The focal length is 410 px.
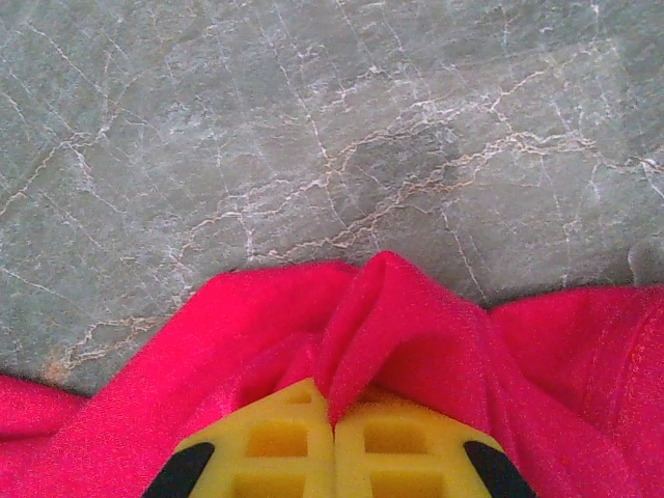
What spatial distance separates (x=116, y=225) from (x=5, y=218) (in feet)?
0.142

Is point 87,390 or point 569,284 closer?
point 569,284

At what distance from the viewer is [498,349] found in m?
0.108

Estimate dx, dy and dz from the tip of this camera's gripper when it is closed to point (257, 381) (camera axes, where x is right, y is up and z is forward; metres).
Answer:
(-0.023, -0.003, 0.021)

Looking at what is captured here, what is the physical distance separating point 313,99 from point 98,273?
0.311 feet

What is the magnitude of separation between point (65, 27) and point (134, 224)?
0.208 ft

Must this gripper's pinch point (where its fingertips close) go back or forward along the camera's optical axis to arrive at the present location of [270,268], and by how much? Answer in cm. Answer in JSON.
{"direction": "forward", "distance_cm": 3.5}

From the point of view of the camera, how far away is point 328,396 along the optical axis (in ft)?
0.254

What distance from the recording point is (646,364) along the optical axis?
0.321ft

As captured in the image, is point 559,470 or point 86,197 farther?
point 86,197

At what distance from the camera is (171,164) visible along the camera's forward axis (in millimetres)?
127

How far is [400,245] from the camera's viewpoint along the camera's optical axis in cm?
12.1

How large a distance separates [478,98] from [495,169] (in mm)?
20

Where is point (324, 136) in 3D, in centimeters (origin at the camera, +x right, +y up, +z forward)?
(-0.4, 3.2, 11.8)

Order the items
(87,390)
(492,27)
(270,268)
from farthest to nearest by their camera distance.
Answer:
(87,390), (270,268), (492,27)

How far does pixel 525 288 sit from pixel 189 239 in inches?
4.12

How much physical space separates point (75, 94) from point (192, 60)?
4.2 cm

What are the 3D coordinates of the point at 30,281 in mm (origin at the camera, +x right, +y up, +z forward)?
(-110, -13, 145)

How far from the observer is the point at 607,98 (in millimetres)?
105

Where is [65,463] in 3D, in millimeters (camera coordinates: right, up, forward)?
(-89, -72, 132)

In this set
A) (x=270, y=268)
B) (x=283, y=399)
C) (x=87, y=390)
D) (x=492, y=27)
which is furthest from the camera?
(x=87, y=390)

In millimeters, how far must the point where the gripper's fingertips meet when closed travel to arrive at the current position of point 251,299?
44

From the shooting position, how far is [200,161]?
12.6 cm

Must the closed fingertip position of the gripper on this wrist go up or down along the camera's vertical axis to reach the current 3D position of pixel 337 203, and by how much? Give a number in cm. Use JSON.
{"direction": "up", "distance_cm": 4.8}

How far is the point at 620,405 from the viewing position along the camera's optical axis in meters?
0.100

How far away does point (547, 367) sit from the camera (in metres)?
0.109

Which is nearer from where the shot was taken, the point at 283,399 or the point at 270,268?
the point at 283,399
